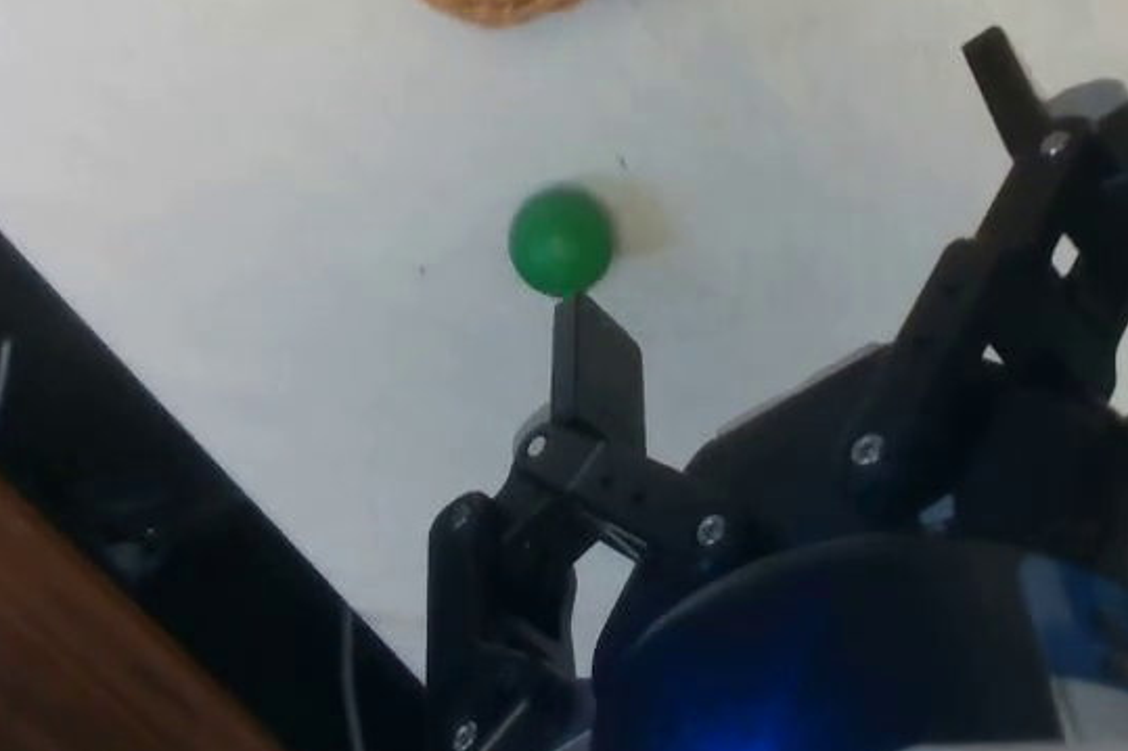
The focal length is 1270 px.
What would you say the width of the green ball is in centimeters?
4.6 cm wide.
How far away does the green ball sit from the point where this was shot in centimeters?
49.7 cm from the camera.
